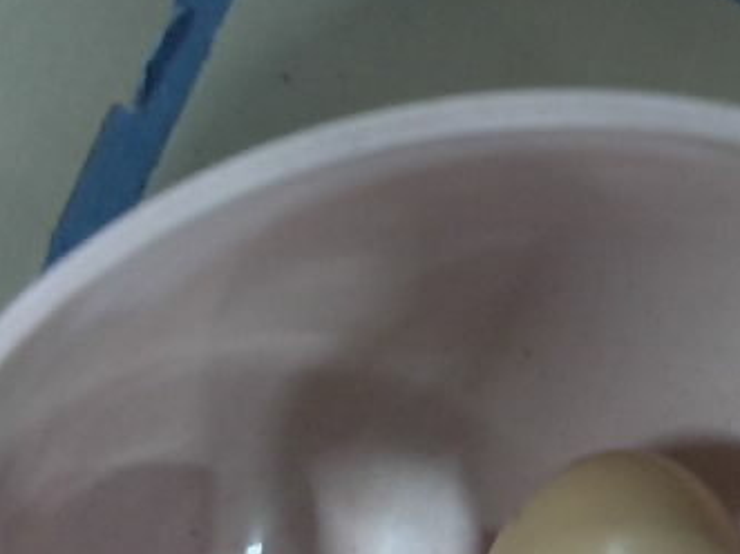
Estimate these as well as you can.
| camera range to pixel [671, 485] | 140 mm |
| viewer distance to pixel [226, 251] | 152 mm |
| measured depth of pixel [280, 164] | 156 mm |
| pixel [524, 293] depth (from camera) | 153 mm |
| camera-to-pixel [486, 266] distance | 152 mm |
